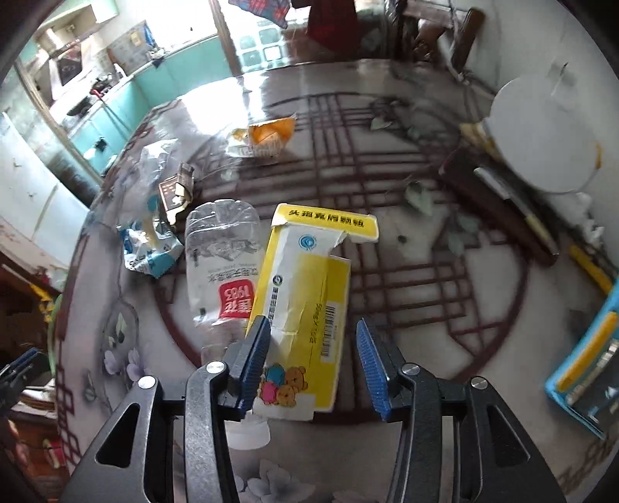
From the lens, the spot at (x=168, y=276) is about 8.2 in away.
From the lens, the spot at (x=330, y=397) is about 4.6 in away.
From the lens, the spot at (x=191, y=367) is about 6.6 in away.
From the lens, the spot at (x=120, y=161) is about 13.7 in away.
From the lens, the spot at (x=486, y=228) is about 7.4 in away.
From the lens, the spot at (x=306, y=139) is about 10.5 in away.
